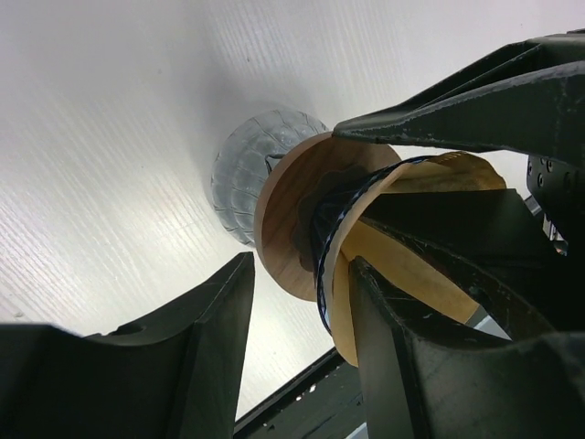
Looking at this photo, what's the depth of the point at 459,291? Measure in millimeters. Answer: I'd say 173 millimeters.
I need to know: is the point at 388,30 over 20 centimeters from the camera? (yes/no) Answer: yes
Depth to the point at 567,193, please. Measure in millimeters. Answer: I'd say 117 millimeters.
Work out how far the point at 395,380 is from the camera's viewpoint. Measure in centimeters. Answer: 7.5 centimeters from the camera.
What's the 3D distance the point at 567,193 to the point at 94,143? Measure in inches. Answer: ~9.7 inches
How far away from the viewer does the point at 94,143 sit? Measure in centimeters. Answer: About 22.4 centimeters from the camera.
